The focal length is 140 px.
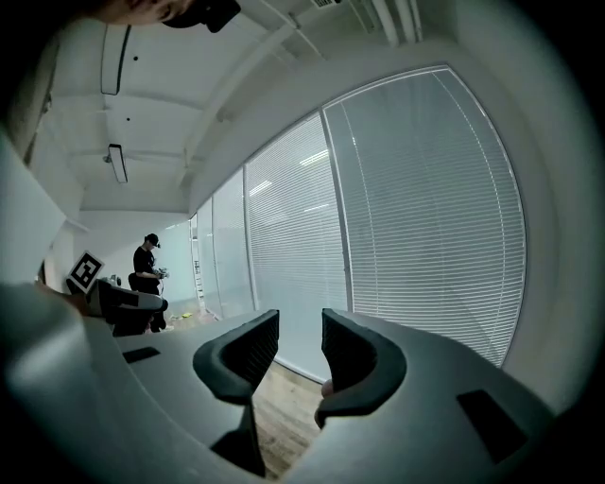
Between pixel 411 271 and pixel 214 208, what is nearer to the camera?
pixel 411 271

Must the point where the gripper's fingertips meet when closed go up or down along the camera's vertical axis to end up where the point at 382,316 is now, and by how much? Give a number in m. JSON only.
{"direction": "down", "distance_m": 0.426}

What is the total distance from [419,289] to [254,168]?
6.207 ft

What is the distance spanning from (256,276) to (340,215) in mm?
1136

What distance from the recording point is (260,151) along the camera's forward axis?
4.857ft

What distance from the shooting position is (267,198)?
1.392 metres

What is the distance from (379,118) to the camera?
0.720 meters

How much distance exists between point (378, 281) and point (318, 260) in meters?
0.448

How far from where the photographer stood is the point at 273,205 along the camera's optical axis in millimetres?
1342

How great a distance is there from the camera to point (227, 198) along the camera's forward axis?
1.986 m

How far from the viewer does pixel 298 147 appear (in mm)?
1149

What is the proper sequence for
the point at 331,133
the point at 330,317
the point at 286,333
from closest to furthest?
the point at 330,317 < the point at 331,133 < the point at 286,333

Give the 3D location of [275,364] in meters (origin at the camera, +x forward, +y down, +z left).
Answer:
(1.336, 1.450, 0.304)

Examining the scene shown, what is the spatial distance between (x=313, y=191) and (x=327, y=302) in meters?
0.858

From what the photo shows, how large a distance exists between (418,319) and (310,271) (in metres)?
0.801

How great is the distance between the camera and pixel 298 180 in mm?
1157

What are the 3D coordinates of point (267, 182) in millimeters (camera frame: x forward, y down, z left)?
(1405, -596, 361)

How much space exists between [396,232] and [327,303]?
2.265ft

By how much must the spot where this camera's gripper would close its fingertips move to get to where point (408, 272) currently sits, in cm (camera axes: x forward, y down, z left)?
(57.4, 13.1, -60.8)

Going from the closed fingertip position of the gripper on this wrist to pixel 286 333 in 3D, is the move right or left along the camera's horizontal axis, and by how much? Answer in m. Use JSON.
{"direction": "left", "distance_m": 0.141}

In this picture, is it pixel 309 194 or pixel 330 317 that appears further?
pixel 309 194

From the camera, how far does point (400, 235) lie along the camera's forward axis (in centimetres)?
71.2

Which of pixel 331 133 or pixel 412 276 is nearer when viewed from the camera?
pixel 412 276

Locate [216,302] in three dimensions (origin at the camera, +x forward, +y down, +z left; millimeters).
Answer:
(2414, 1230, 1654)

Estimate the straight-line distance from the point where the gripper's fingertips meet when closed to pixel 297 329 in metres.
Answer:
1.337

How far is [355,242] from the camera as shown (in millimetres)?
877

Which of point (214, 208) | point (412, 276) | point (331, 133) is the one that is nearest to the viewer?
point (412, 276)
